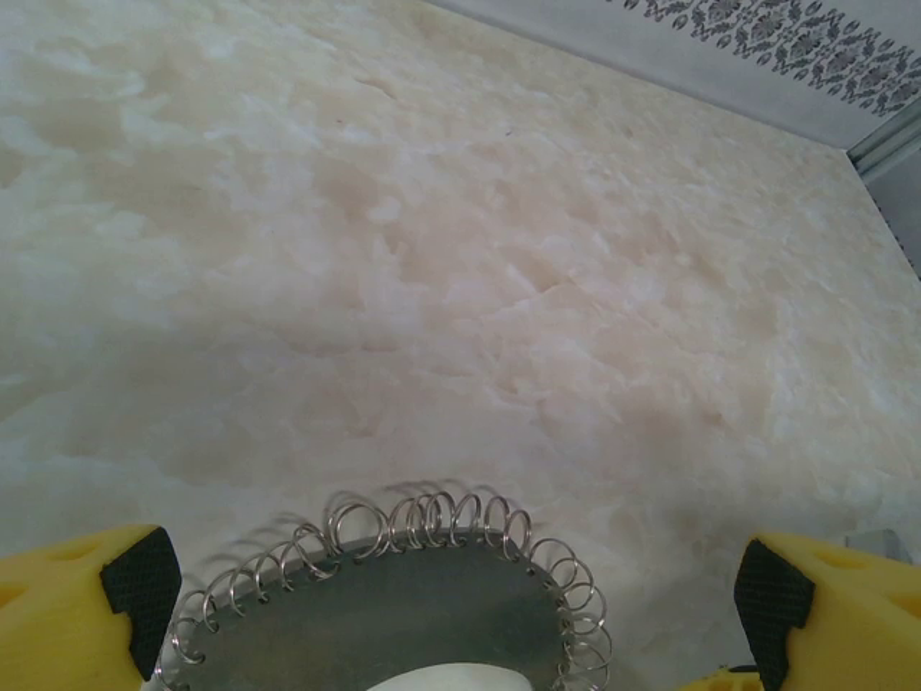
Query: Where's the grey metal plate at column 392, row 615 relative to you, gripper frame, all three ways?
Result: 0.025 m to the left, 0.125 m down and 0.089 m forward
